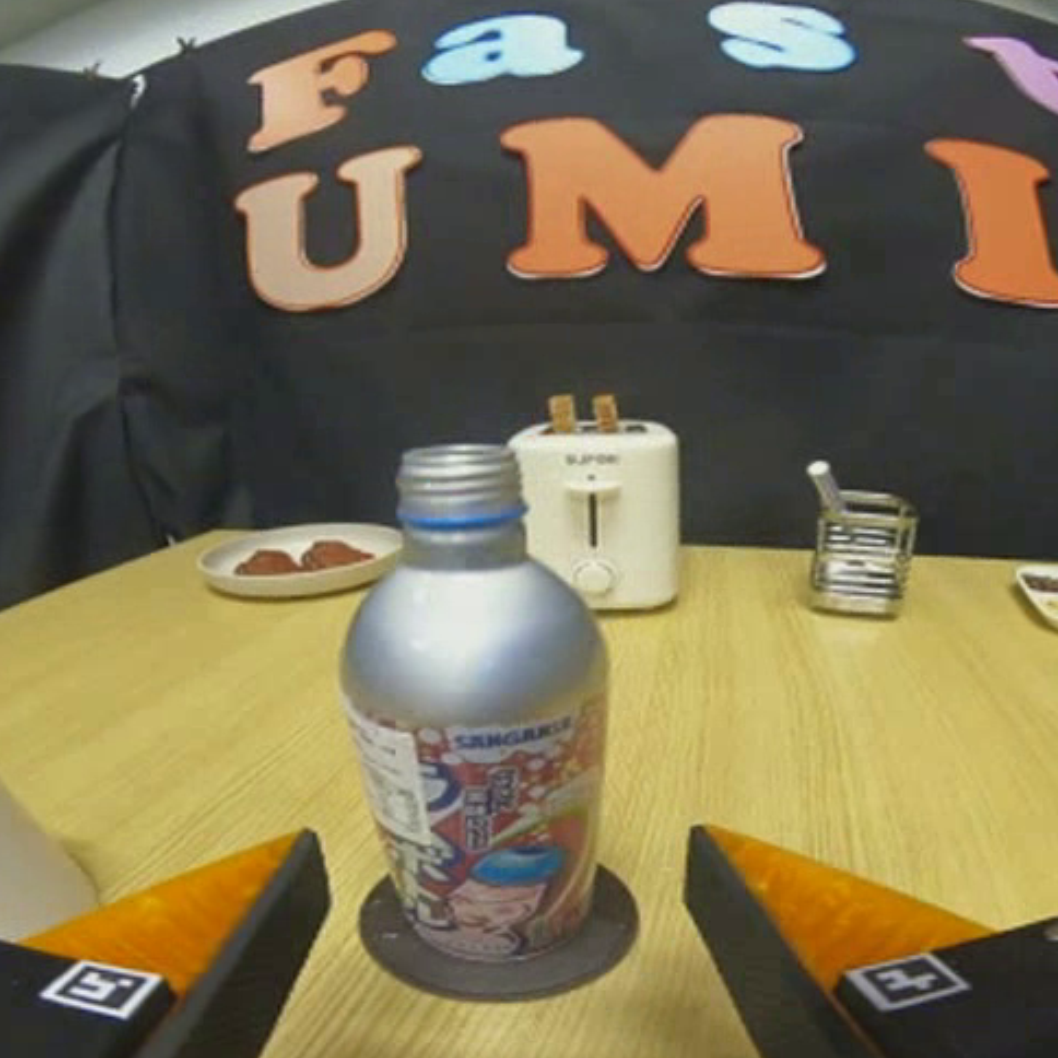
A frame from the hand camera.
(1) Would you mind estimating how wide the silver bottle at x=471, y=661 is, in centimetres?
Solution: 6.5 cm wide.
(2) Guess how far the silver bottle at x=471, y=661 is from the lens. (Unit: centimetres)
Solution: Somewhere near 15.7 cm.
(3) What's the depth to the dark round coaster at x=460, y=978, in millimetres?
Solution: That's 202 mm.
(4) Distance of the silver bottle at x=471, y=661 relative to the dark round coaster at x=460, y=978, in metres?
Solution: Looks like 0.141 m.
